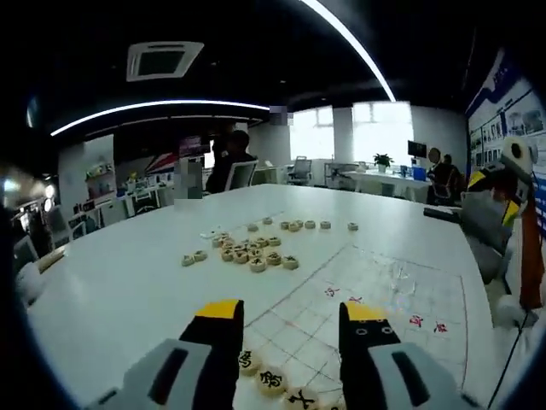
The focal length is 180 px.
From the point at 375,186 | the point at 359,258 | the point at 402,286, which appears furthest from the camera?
the point at 375,186

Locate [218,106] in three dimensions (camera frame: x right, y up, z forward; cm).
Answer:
(-190.3, 327.0, 414.9)

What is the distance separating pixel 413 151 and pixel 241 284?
14.922 feet

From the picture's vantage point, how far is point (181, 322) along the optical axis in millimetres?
169

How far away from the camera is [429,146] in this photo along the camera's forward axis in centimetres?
303.3

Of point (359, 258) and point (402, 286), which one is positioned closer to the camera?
point (402, 286)

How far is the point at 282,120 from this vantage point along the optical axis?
557.3cm

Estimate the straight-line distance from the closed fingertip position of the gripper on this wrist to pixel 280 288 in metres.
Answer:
0.122

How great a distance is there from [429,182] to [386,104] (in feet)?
10.818

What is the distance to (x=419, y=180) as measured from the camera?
5.405 ft

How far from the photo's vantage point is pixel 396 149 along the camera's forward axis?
11.959 feet

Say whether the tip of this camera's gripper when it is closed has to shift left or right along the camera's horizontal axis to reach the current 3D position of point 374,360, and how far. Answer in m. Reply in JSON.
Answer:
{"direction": "right", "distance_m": 0.037}

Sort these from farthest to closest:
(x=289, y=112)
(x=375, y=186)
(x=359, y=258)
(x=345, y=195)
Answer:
(x=289, y=112), (x=375, y=186), (x=345, y=195), (x=359, y=258)

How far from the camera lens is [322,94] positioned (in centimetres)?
387.3

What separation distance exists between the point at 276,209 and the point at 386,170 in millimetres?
2968

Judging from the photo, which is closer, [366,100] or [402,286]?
[402,286]

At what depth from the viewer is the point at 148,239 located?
1.338ft

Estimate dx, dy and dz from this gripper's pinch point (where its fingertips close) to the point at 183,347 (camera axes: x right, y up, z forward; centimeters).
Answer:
(-3.9, -0.1, -7.3)

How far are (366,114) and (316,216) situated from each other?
485.4cm

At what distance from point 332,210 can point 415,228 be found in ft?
0.899

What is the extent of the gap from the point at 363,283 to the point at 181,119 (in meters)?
6.028

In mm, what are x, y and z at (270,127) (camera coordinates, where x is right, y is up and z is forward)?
(-563, 3417, 5994)

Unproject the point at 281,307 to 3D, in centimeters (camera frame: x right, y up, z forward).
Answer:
(-0.5, -10.6, 20.4)

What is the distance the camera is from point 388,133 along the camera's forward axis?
3.653 meters

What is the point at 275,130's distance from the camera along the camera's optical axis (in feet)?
19.266

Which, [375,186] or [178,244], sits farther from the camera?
[375,186]

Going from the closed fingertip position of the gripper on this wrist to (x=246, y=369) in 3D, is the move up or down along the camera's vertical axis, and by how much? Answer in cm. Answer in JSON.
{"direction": "down", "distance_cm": 7.7}
